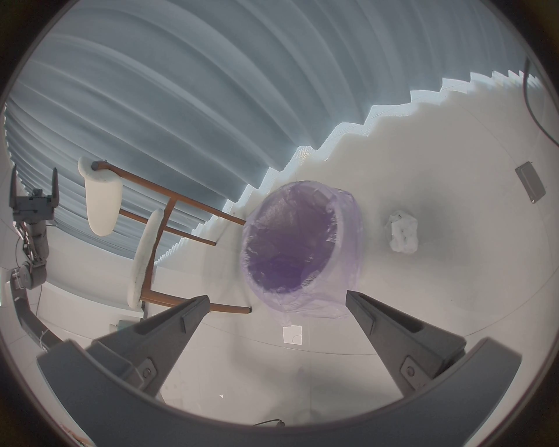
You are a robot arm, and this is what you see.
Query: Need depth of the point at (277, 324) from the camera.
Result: around 46.8 centimetres
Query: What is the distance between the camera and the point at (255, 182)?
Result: around 79.3 centimetres
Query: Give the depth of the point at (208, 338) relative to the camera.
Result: around 68.3 centimetres
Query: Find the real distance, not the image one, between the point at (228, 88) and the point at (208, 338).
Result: around 119.1 centimetres
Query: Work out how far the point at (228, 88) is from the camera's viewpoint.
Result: around 41.5 centimetres
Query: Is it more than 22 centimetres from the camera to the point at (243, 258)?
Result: yes
